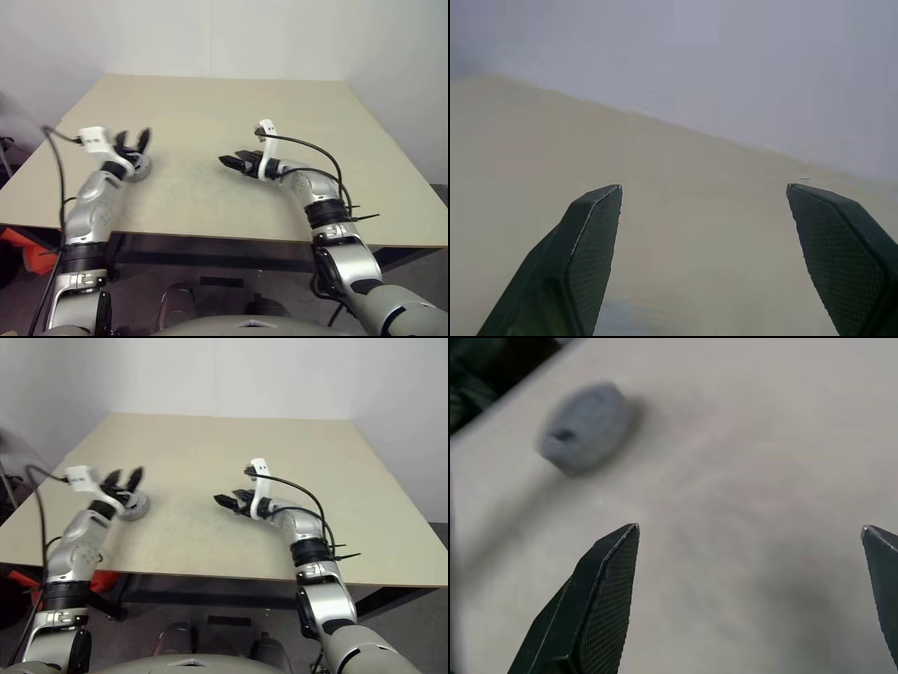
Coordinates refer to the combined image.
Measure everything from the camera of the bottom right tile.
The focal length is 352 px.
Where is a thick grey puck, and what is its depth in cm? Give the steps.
Position in the image: (586, 428)
Edge pixels: (551, 462), (622, 395)
Size in pixels = sqrt((622 - 551)^2 + (462 - 395)^2) = 98 px
Physical size ≈ 8.5 cm
Depth = focal length * physical size / size in pixels = 352 * 8.5 / 98 = 30.5 cm
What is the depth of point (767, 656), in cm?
13.2
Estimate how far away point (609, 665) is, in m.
0.073
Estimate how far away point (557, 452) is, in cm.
29.8
